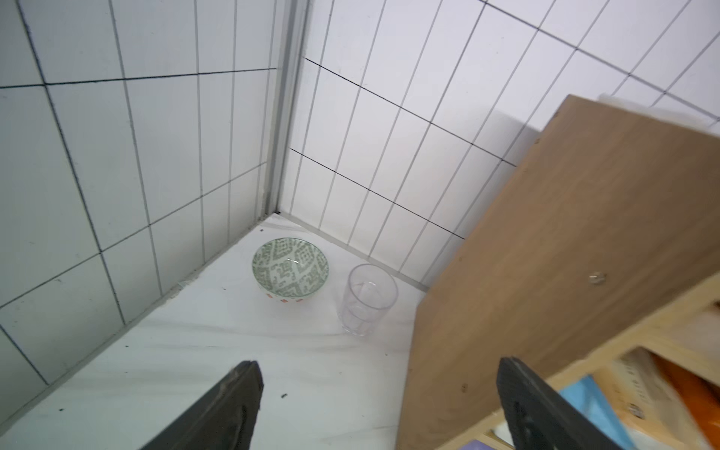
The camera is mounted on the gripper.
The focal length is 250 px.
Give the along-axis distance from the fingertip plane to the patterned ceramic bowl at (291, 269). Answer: The fingertips would come level with the patterned ceramic bowl at (291, 269) after a forward move of 30.8 centimetres.
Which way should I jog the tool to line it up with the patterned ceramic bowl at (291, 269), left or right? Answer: Relative to the end effector, the patterned ceramic bowl at (291, 269) falls on the left.
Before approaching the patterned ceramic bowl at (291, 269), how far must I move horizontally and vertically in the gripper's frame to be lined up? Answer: To line the gripper up with the patterned ceramic bowl at (291, 269) in its own frame, it should move 14.1 centimetres left and 18.2 centimetres down.
